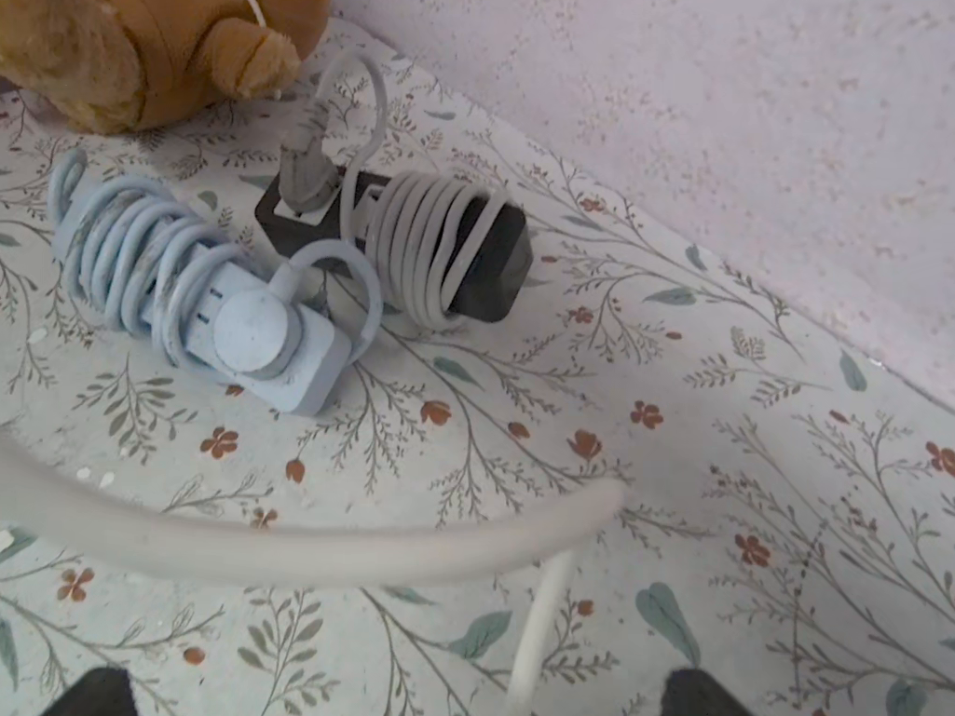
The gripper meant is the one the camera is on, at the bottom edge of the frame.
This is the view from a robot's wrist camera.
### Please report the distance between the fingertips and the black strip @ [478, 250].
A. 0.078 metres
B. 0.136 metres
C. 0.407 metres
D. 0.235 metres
D.

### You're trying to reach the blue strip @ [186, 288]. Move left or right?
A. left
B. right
A.

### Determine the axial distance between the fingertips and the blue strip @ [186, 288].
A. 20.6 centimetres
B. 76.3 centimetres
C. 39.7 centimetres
A.

